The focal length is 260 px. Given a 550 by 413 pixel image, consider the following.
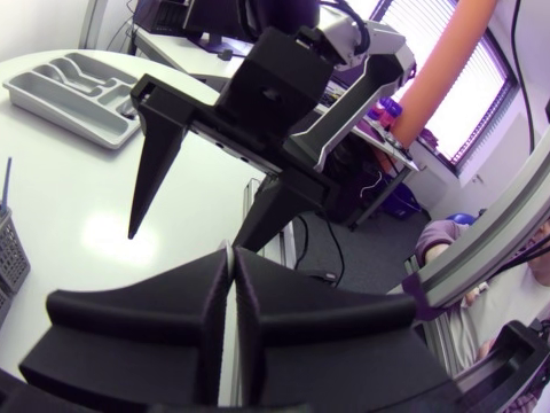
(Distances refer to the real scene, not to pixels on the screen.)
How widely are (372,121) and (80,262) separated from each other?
6.837 ft

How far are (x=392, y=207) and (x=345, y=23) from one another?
2638mm

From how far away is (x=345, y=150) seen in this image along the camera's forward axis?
1912 millimetres

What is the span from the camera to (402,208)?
8.412ft

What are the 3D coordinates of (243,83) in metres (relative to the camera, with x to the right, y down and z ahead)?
(-0.016, -0.067, 0.130)

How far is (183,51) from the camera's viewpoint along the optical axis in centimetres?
100.5

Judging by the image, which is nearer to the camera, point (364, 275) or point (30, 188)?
point (30, 188)

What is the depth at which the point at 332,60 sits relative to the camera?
204 millimetres

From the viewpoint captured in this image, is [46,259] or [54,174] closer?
[46,259]

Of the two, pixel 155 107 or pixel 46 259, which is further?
pixel 46 259

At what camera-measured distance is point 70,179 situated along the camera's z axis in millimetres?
330

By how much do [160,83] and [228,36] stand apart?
1.321 m

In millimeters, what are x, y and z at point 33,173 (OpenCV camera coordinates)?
(-394, -47, 289)

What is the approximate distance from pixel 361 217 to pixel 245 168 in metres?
1.590

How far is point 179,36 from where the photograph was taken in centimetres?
114.0

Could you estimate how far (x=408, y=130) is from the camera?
6.406ft

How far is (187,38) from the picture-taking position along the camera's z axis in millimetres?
1182
